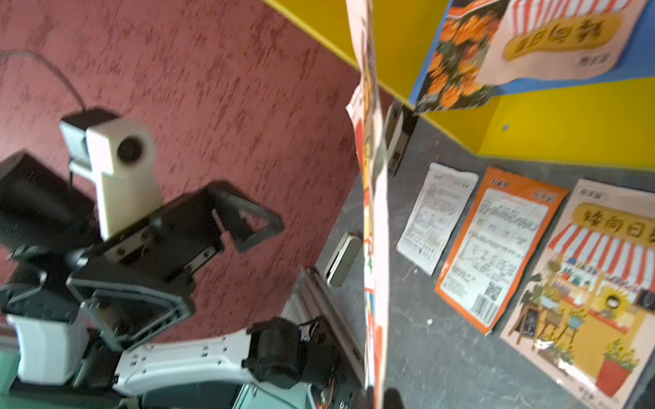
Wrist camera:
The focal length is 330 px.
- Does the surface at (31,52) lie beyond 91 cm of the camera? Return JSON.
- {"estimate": false}
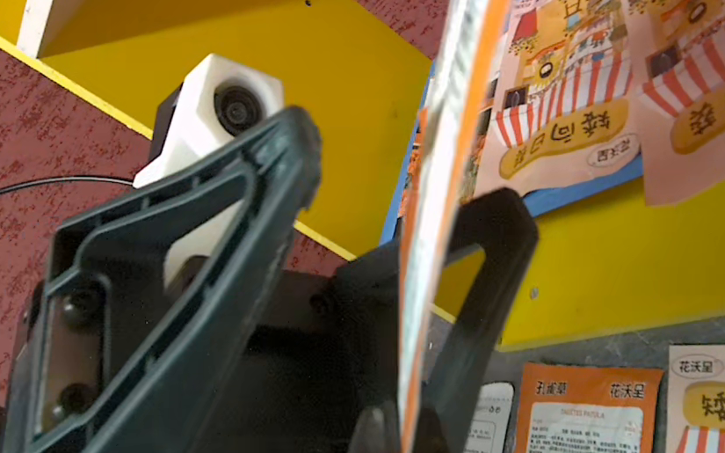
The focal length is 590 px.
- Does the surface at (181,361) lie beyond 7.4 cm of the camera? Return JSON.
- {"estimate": true}
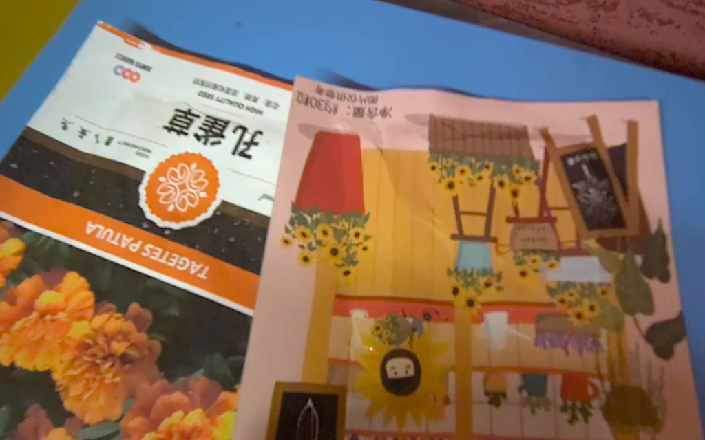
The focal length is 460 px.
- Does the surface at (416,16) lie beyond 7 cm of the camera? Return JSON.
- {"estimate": true}
